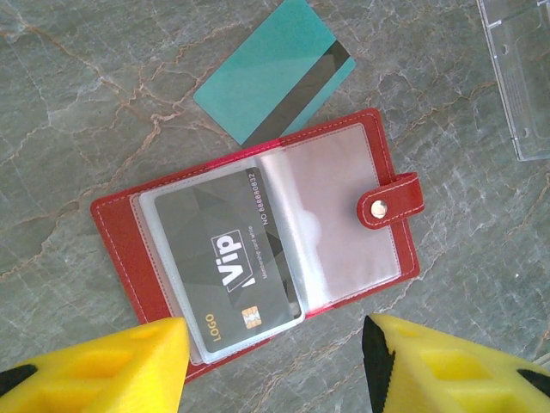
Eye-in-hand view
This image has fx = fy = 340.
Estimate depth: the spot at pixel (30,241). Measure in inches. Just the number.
6.0
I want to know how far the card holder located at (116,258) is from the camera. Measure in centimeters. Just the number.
16.0
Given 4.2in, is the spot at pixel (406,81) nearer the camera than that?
no
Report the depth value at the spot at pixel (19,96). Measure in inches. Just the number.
5.8
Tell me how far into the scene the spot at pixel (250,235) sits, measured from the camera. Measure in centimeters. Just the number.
17.3
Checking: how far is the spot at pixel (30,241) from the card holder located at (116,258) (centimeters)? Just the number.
3.8
